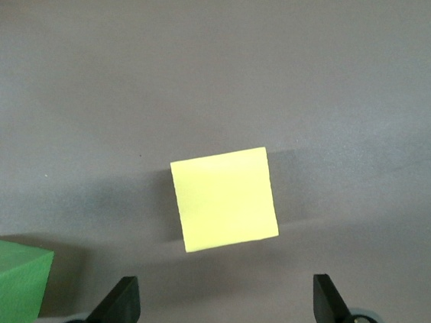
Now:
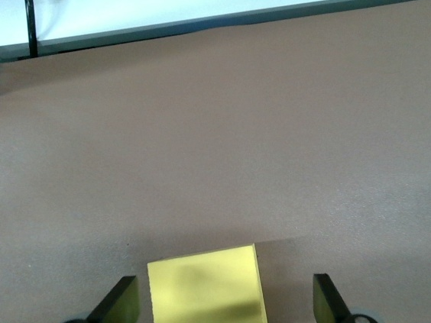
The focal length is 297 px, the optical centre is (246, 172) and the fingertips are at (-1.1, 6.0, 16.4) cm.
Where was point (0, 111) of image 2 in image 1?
out of view
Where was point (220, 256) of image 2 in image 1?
[236, 157]
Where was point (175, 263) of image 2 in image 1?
[196, 163]
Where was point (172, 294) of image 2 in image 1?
[194, 189]
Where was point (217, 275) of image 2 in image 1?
[233, 174]
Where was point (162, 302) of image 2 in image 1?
[186, 195]
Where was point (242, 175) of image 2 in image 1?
[247, 90]
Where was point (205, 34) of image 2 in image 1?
out of view
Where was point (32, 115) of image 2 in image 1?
[27, 23]
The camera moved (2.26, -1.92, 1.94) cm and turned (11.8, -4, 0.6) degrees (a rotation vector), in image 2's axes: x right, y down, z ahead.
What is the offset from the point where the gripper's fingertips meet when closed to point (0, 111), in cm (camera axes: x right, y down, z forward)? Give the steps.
Match in image 1: out of view, so can't triangulate
Depth: about 26.8 cm
Right of the camera: about -22.5 cm
Down from the camera: about -5.5 cm
Offset = (right, down, depth) - fingertips = (-22.5, -5.5, 26.8) - (-1.1, 6.0, 16.4) = (-21.4, -11.5, 10.4) cm
Between the fingers? no
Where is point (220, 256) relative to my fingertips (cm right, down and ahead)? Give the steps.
Match in image 1: (236, 157)
Lens distortion: small
With the camera's turn undone = (236, 157) rotated by (-11.8, 4, -0.6) degrees = (257, 219)
Shift in x = 257 - 220 = 37 px
Pixels from centre = 257 - 246 = 11 px
Depth = (focal length * move right - pixels from centre * move ahead) / shift = (297 * 2.26 - 11 * 1.94) / 37 = (671.22 - 21.34) / 37 = 649.88 / 37 = 17.6 cm
Right of the camera = (x - centre x) * depth / focal length = (220 - 246) * 17.6 / 297 = -1.5 cm
Down from the camera = (y - centre y) * depth / focal length = (256 - 172) * 17.6 / 297 = 5.0 cm
Offset = (right, down, depth) - fingertips = (-1.5, 5.0, 17.6) - (-1.1, 6.0, 16.4) = (-0.4, -1.0, 1.2) cm
Between the fingers? maybe
